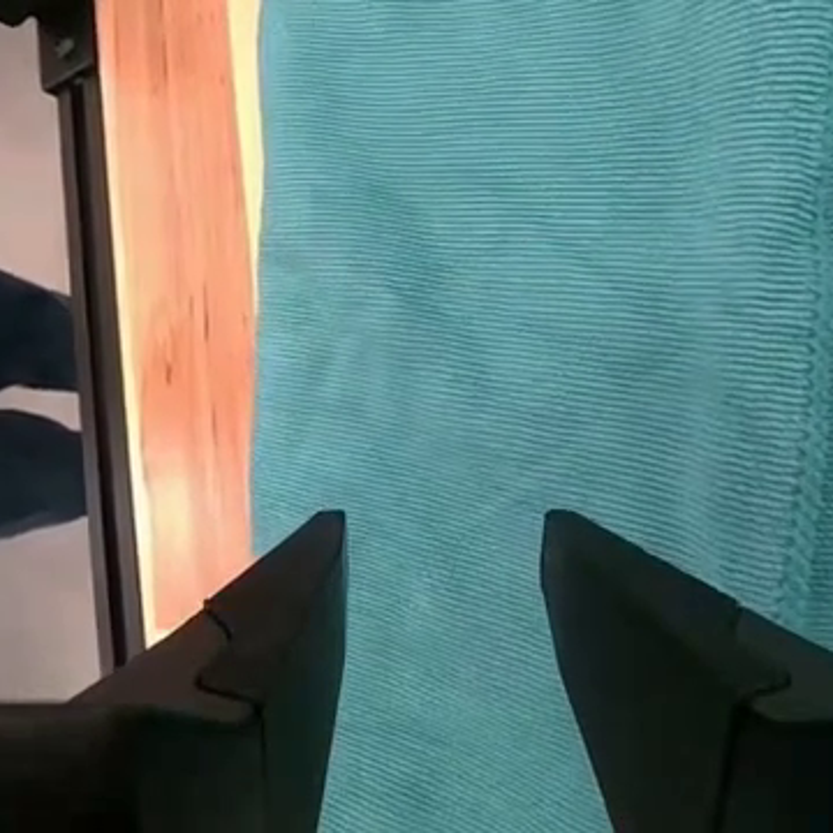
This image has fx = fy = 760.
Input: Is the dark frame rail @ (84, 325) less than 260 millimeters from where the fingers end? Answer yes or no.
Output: Yes.
